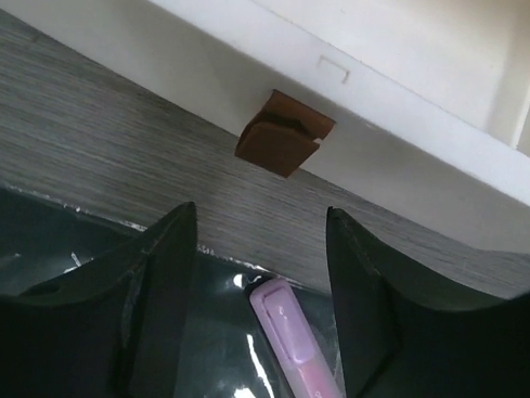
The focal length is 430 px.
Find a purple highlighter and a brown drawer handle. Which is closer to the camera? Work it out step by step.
Purple highlighter: at (294, 342), depth ≈ 22.8 cm
Brown drawer handle: at (285, 131), depth ≈ 12.3 cm
Comparison: 12.3 < 22.8
Answer: brown drawer handle
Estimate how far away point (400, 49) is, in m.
0.19
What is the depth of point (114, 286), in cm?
7.7
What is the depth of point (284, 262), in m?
0.25
